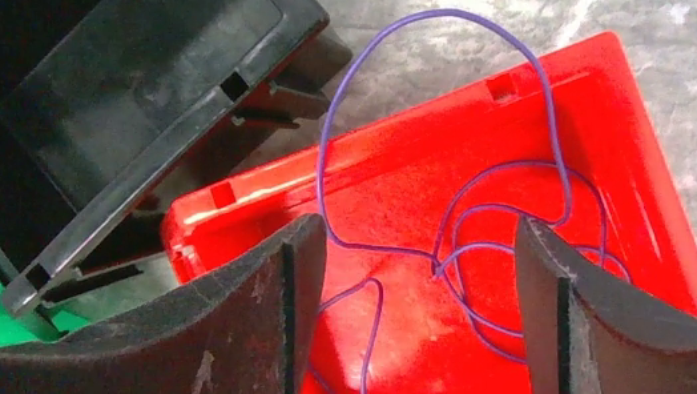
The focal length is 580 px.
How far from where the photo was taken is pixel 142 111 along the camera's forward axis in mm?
275

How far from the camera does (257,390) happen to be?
3.91 inches

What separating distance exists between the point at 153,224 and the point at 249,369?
0.143 metres

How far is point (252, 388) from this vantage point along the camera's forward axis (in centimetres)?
9.7

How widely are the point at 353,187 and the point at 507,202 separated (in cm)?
6.6

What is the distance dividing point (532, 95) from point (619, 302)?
8.7 cm

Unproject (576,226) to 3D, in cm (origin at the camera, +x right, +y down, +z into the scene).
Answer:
(9.3, 1.2, 22.5)

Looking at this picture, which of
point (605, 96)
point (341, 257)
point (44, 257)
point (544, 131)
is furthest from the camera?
point (341, 257)

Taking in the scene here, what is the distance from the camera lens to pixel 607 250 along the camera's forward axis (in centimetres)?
22.1

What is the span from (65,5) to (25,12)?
0.052 ft

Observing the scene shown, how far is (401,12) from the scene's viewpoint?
241 mm

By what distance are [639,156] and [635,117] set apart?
0.011 metres

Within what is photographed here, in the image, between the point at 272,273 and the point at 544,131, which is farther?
the point at 544,131

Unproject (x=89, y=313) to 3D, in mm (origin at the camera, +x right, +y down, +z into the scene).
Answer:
(-118, 53, 293)

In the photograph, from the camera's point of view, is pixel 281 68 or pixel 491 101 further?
pixel 281 68

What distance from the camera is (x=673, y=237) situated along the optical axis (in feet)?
0.478

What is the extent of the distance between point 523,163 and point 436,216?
0.139 ft

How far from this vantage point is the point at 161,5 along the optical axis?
0.879ft

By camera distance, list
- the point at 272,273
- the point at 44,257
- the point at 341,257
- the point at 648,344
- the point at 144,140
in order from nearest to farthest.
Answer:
1. the point at 648,344
2. the point at 272,273
3. the point at 44,257
4. the point at 341,257
5. the point at 144,140

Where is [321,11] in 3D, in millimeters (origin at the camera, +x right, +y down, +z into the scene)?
(-8, -55, 169)

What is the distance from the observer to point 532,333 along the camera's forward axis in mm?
114

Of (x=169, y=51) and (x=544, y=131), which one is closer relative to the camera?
(x=544, y=131)

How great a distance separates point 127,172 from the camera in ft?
0.622
